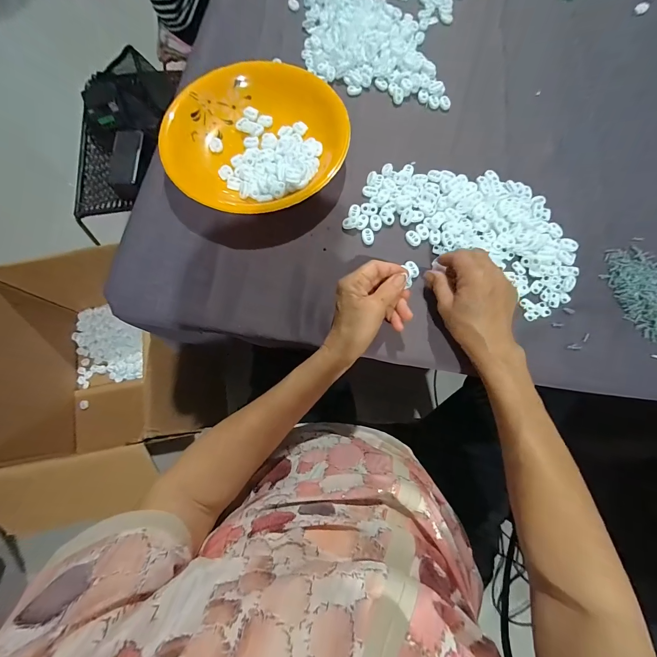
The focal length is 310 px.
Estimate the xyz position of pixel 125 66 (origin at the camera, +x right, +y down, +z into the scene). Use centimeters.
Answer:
(-45.1, -58.1, 69.1)

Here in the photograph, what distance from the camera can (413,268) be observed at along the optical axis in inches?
15.20

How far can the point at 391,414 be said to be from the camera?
0.61m

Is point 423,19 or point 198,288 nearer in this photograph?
point 198,288

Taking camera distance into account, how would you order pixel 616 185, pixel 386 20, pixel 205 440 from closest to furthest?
pixel 205 440
pixel 616 185
pixel 386 20

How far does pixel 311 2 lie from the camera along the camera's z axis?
1.738ft

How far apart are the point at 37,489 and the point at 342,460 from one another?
926mm

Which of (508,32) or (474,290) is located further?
(508,32)

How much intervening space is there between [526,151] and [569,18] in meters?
0.31

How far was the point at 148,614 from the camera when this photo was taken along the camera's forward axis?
16.9cm

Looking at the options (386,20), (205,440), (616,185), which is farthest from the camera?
(386,20)

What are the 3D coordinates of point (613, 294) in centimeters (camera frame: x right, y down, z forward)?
(35.2, -4.2, 38.4)

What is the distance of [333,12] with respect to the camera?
0.51m

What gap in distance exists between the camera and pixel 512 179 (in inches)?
16.88

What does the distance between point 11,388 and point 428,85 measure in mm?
1027

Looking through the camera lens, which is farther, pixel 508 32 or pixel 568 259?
pixel 508 32

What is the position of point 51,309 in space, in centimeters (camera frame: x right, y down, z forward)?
(-73.3, -5.0, 82.3)

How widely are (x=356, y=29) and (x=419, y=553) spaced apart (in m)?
0.69

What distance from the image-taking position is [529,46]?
50.5cm

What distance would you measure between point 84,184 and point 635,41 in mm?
1049

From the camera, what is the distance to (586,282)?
39.2 cm

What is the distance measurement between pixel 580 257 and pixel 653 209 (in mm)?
134

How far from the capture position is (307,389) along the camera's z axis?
0.31 m
